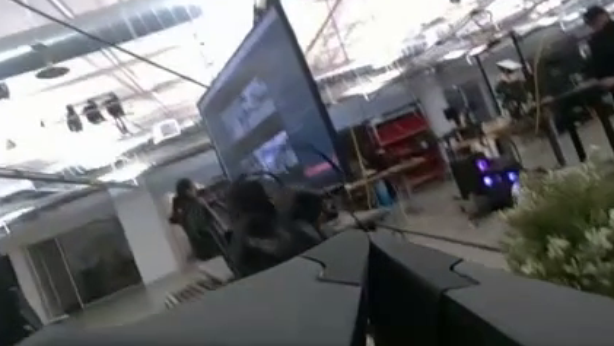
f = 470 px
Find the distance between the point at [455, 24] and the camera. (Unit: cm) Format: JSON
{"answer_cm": 513}
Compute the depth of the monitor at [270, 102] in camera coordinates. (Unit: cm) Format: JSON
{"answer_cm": 129}
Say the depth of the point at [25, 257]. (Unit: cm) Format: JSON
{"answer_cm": 513}
